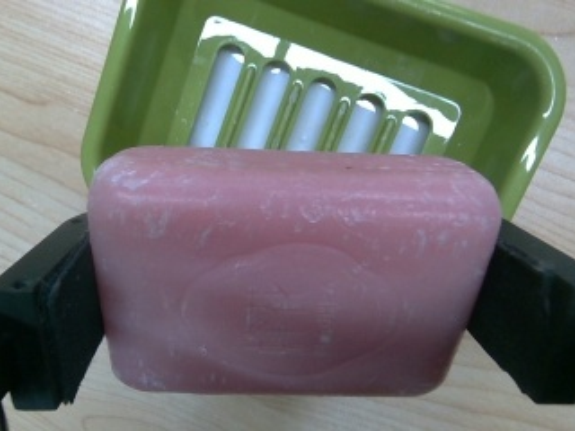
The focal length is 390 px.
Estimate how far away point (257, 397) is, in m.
0.166
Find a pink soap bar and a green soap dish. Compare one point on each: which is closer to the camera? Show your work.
Pink soap bar: pixel (291, 263), depth: about 6.8 cm
Green soap dish: pixel (403, 76), depth: about 12.5 cm
Comparison: 6.8 < 12.5
Closer: pink soap bar
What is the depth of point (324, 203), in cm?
6.4
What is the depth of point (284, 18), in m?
0.128
